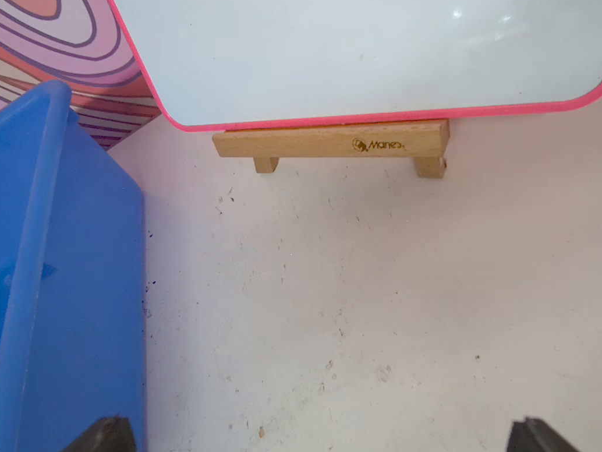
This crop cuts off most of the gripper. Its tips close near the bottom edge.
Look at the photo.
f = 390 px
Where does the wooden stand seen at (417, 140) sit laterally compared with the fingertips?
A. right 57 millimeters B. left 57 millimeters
A.
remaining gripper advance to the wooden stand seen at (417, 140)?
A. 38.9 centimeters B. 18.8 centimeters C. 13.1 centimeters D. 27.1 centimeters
B.
